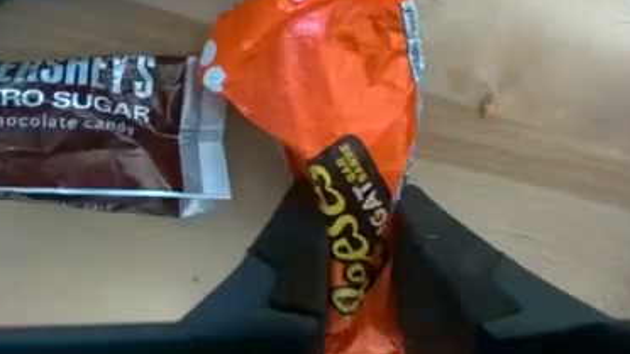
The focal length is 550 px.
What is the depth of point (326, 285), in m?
0.07
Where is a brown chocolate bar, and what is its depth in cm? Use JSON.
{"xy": [90, 132], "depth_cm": 8.9}
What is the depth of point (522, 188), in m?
0.12
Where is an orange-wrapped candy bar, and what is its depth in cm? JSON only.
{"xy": [312, 60], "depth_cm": 8.9}
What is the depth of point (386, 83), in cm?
9.1
